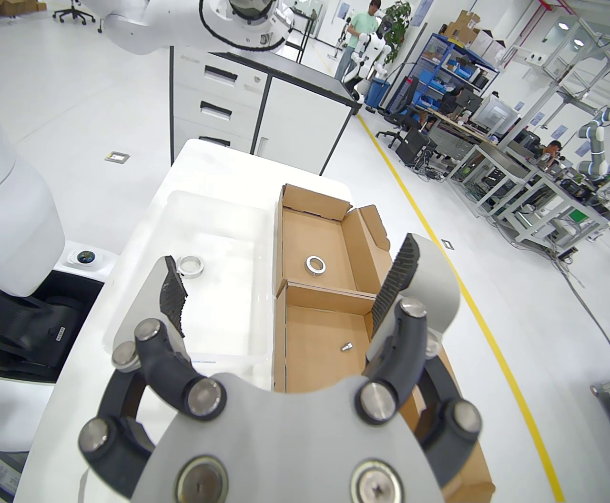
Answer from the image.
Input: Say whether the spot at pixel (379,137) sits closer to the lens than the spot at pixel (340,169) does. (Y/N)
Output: N.
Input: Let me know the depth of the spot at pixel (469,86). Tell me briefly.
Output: Approximately 4.03 m.
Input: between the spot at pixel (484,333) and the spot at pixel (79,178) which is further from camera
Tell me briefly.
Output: The farther one is the spot at pixel (484,333).
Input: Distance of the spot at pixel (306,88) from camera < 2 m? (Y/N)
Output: Y.
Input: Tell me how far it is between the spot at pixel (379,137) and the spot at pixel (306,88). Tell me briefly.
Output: Looks like 3.64 m.
